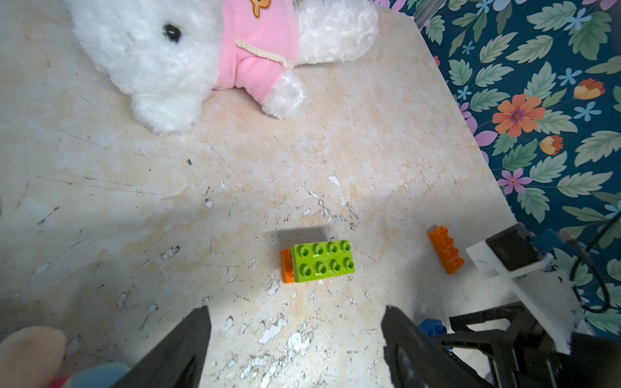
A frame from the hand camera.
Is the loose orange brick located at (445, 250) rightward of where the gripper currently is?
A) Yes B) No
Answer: A
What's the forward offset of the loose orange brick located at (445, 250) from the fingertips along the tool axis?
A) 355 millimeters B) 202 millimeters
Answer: B
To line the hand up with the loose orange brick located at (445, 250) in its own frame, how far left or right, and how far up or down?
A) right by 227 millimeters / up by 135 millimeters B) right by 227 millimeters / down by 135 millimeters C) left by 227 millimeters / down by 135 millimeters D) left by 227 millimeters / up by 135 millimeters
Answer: B
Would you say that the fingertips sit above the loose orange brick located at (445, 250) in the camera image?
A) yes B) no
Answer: B
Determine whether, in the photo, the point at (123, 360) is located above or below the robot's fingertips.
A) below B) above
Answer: A
